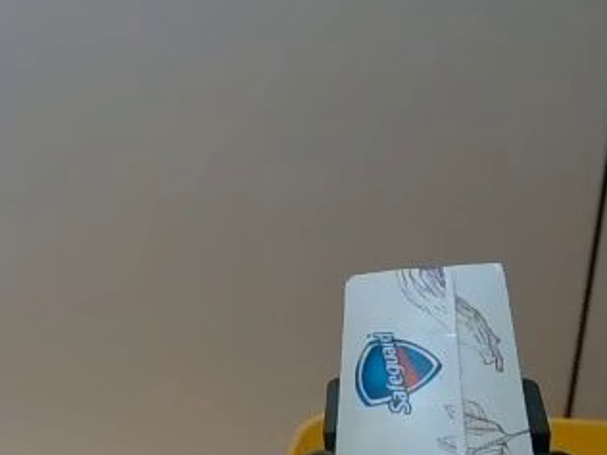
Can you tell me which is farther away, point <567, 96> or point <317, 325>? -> Point <317, 325>.
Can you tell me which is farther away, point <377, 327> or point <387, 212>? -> Point <387, 212>.
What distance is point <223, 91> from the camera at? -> 397 mm.
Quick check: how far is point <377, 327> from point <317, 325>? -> 289 mm.
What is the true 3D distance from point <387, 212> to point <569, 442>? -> 160 mm.
